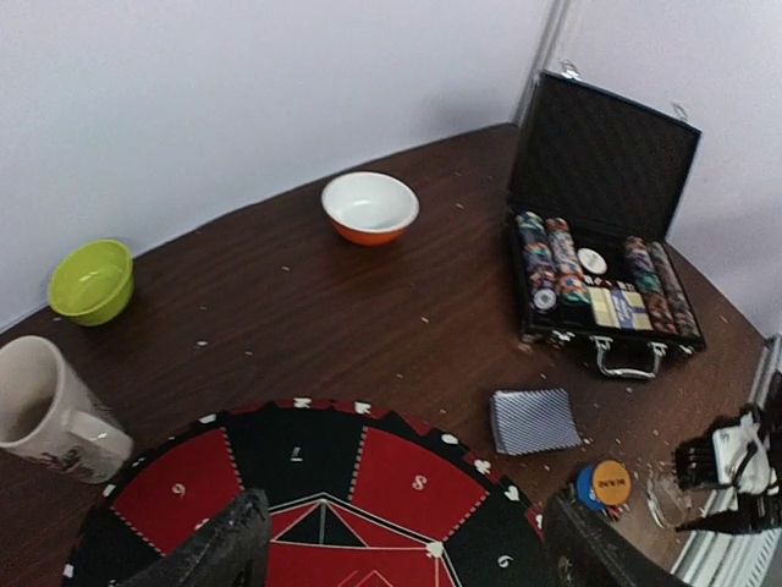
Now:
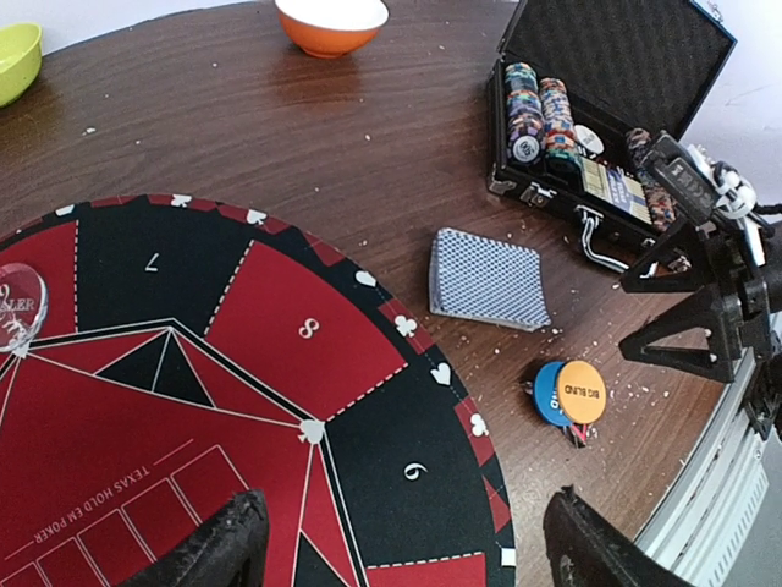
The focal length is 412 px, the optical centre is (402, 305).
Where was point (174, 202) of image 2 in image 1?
[297, 404]
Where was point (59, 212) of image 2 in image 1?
[203, 420]
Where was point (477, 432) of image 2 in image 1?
[541, 526]
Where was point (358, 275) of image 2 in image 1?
[444, 438]
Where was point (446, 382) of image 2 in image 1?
[516, 498]
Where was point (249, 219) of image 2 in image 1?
[358, 410]
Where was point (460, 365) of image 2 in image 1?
[523, 484]
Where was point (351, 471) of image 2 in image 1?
[464, 569]
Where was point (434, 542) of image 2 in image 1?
out of view
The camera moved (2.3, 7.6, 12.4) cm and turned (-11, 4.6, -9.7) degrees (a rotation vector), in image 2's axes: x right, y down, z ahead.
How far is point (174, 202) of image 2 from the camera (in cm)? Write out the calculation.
Match in image 1: (297, 404)
Lens distortion: too large to triangulate
Estimated depth ≈ 25.9 cm
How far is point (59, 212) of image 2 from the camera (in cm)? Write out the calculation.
Match in image 1: (203, 420)
Lens distortion: too large to triangulate
Estimated depth ≈ 22.6 cm
